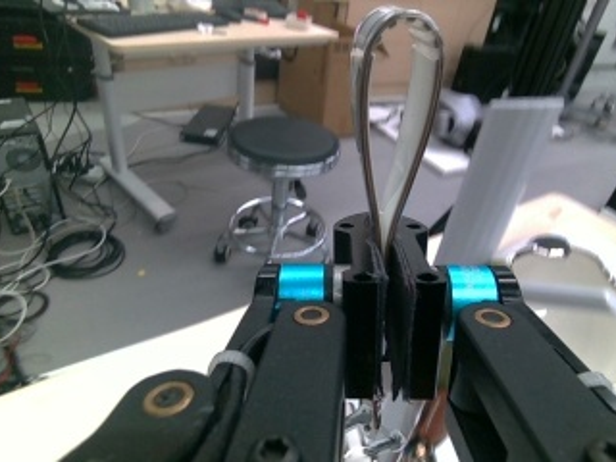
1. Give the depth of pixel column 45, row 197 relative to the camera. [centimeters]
Close to 138.6 cm.
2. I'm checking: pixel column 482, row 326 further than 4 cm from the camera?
yes
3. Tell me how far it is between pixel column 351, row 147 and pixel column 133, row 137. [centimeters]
That's roughly 109.3 cm.
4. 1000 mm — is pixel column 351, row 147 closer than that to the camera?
no
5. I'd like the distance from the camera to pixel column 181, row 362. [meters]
About 0.355 m.
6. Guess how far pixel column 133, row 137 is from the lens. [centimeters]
205.6 cm or so.
